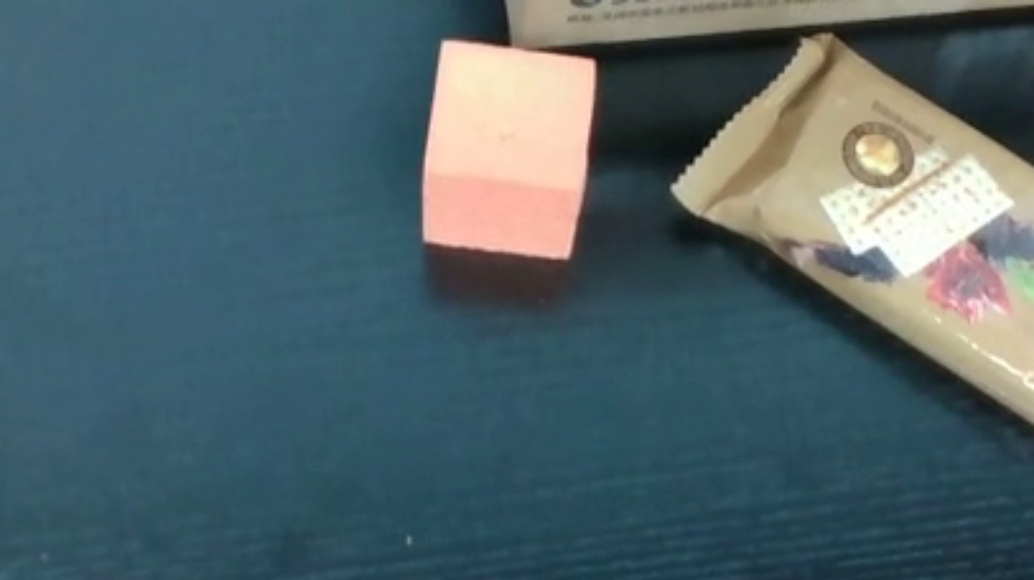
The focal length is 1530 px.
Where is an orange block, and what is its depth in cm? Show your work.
Location: (508, 136)
Opposite edges: (495, 249), (520, 53)
Size in the image = sqrt((520 - 495)^2 + (249 - 53)^2) = 198 px
True size ≈ 4.6 cm
Depth = focal length * true size / size in the image = 1530 * 4.6 / 198 = 35.5 cm
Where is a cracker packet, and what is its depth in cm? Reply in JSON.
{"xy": [892, 204], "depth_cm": 36.5}
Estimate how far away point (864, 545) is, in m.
0.349
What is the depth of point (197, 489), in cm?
33.6
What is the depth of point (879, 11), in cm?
39.5
